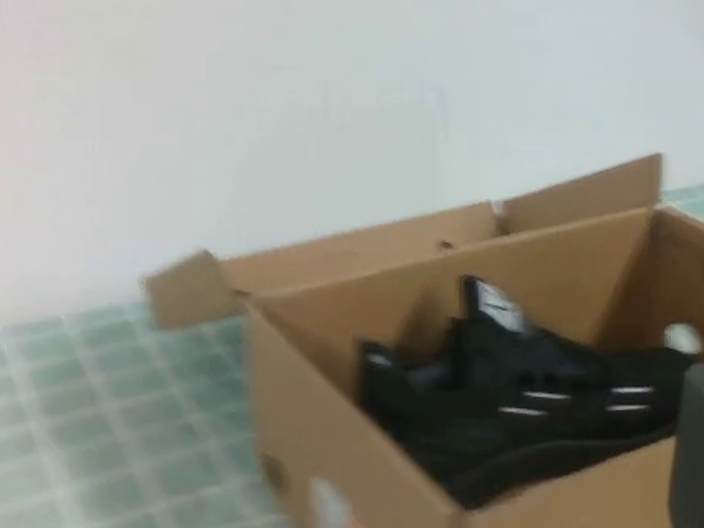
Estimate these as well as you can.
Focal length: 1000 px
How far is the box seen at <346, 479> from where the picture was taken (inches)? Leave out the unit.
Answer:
18.8
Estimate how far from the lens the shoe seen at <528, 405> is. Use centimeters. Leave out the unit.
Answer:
56.5
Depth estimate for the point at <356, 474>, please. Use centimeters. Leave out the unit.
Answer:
46.4
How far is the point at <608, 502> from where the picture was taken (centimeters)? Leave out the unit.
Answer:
43.3
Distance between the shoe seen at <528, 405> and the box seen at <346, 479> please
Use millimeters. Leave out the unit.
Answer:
137
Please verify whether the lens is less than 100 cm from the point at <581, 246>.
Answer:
Yes.
